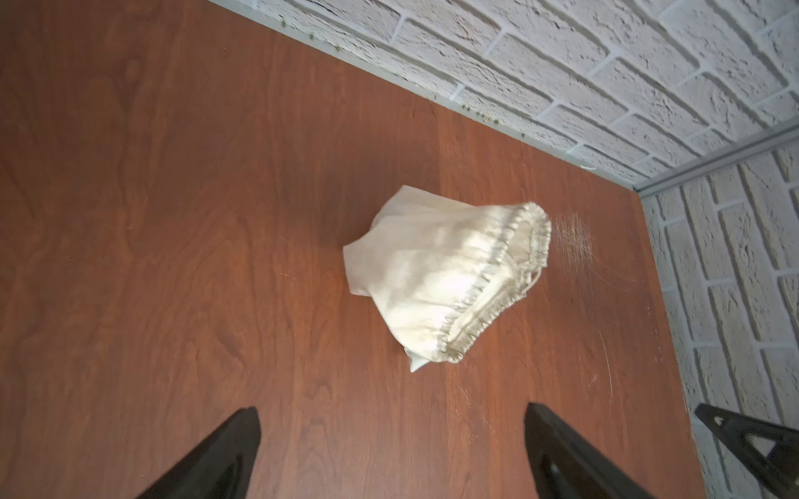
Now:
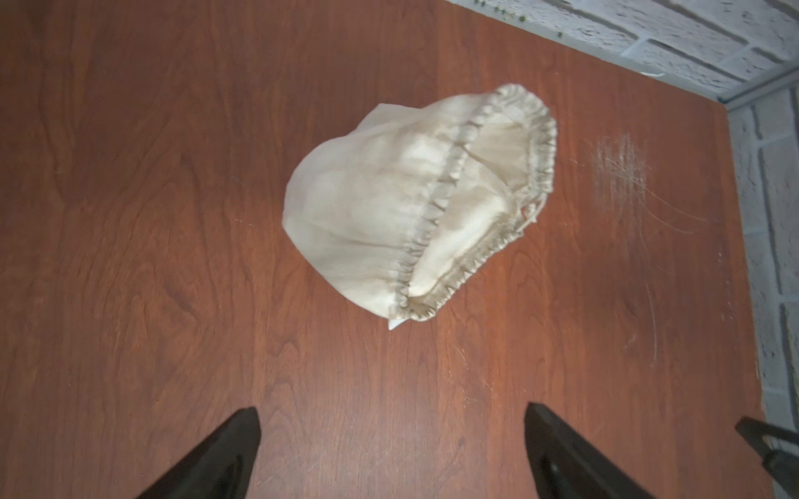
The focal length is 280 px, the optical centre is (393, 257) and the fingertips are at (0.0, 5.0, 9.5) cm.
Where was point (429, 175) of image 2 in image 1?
[481, 258]
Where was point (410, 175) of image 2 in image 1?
[469, 258]
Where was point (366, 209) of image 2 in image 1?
[435, 279]
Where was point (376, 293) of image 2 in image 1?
[424, 340]
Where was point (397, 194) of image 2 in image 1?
[459, 269]
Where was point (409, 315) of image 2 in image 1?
[447, 358]
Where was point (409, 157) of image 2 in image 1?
[468, 246]
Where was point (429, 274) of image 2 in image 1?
[457, 324]
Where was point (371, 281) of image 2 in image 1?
[420, 330]
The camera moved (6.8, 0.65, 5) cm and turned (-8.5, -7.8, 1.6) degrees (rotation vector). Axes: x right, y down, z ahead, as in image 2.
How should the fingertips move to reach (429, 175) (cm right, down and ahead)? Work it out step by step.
Same point in image 1: (481, 258)
Lens distortion: small
With the camera's turn undone = (481, 258) rotated by (8.5, 7.8, -1.6) degrees = (526, 212)
Disparity in x = 526 - 429 = 97 px
Pixels from centre = 526 - 393 = 133 px
Depth = (focal length × move right - pixels from centre × move ahead) / disparity = (280 × 6.8 - 133 × 5) / 97 = (1904 - 665) / 97 = 1239 / 97 = 12.8 cm
Right of the camera ≈ 1.7 cm
Down from the camera ≈ -3.5 cm
From the fingertips = (right, down, depth) - fingertips = (1.7, -3.5, 12.8) - (0.0, 5.0, 9.5) = (1.7, -8.5, 3.3) cm
Between the fingers? no
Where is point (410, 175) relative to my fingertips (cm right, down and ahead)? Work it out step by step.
Same point in image 1: (469, 258)
Lens distortion: small
With the camera's turn undone = (469, 258) rotated by (8.5, 7.8, -1.6) degrees = (512, 212)
Disparity in x = 512 - 410 = 102 px
Pixels from centre = 512 - 393 = 119 px
Depth = (focal length × move right - pixels from centre × move ahead) / disparity = (280 × 6.8 - 119 × 5) / 102 = (1904 - 595) / 102 = 1309 / 102 = 12.8 cm
Right of the camera ≈ 0.8 cm
Down from the camera ≈ -3.5 cm
From the fingertips = (right, down, depth) - fingertips = (0.8, -3.5, 12.8) - (0.0, 5.0, 9.5) = (0.8, -8.5, 3.3) cm
Between the fingers? no
